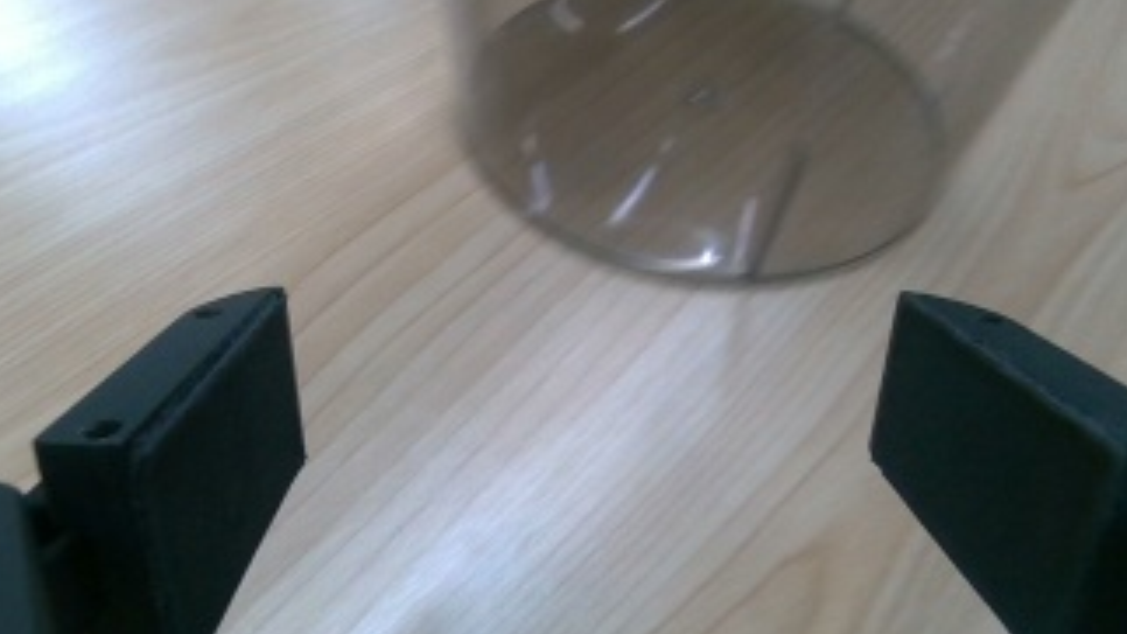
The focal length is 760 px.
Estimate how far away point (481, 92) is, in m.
0.23
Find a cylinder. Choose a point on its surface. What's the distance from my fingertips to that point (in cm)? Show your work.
Where the fingertips would meet: at (579, 324), depth: about 10.8 cm
Cylinder: at (729, 89), depth: about 23.0 cm
Ahead = object depth - fingertip depth = 23.0 - 10.8 = 12.2 cm
Right of the fingertips: about 5.1 cm
Down from the fingertips: about -7.7 cm
Distance = sqrt(ahead^2 + right^2 + down^2) = sqrt(12.2^2 + 5.1^2 + (-7.7)^2) = 15.3 cm
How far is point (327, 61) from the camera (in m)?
0.24
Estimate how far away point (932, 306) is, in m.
0.10
